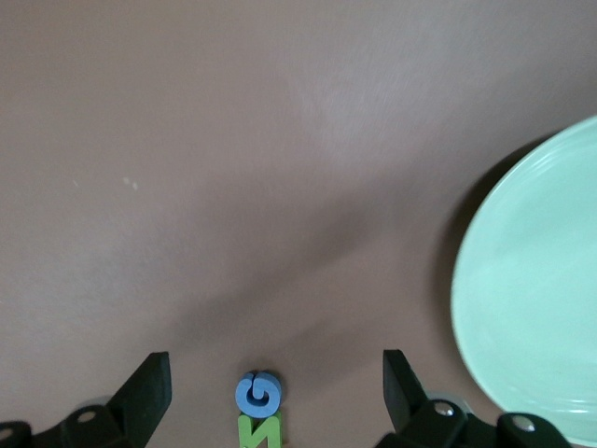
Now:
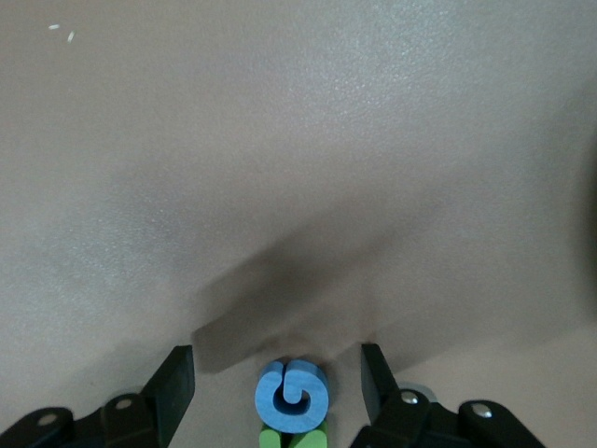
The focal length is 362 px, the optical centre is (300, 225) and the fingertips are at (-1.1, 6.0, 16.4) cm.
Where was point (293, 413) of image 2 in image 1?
[258, 405]
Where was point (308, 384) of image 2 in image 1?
[267, 387]
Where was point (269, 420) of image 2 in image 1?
[243, 409]
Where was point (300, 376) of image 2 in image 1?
[262, 382]
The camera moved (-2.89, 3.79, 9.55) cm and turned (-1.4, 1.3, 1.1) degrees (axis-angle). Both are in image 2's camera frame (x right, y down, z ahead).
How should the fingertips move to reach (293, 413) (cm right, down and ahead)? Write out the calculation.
Same point in image 1: (258, 405)
Lens distortion: small
Without the rotation = (258, 405) rotated by (1.4, -1.3, -1.1) degrees = (254, 395)
Parallax in x = 254 − 293 = -39 px
Pixels from centre = 254 − 300 = -46 px
Depth = (focal length × move right − pixels from centre × move ahead) ÷ parallax = (362 × (-2.89) − (-46) × 9.55) ÷ (-39) = (-1046.18 − (-439.3)) ÷ (-39) = -606.88 ÷ (-39) = 15.6 cm
Right of the camera = (x − centre x) × depth ÷ focal length = (293 − 300) × 15.6 ÷ 362 = -0.3 cm
Down from the camera = (y − centre y) × depth ÷ focal length = (413 − 225) × 15.6 ÷ 362 = 8.1 cm
From the fingertips = (right, down, depth) − fingertips = (-0.3, 8.1, 15.6) − (-1.1, 6.0, 16.4) = (0.8, 2.1, -0.8) cm
Between the fingers? no
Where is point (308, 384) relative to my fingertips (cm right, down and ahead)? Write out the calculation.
Same point in image 1: (267, 387)
Lens distortion: small
Without the rotation = (267, 387) rotated by (1.4, -1.3, -1.1) degrees = (262, 378)
Parallax in x = 262 − 308 = -46 px
Pixels from centre = 262 − 300 = -38 px
Depth = (focal length × move right − pixels from centre × move ahead) ÷ parallax = (362 × (-2.89) − (-38) × 9.55) ÷ (-46) = (-1046.18 − (-362.9)) ÷ (-46) = -683.28 ÷ (-46) = 14.9 cm
Right of the camera = (x − centre x) × depth ÷ focal length = (308 − 300) × 14.9 ÷ 362 = 0.3 cm
Down from the camera = (y − centre y) × depth ÷ focal length = (384 − 225) × 14.9 ÷ 362 = 6.5 cm
From the fingertips = (right, down, depth) − fingertips = (0.3, 6.5, 14.9) − (-1.1, 6.0, 16.4) = (1.4, 0.5, -1.5) cm
Between the fingers? yes
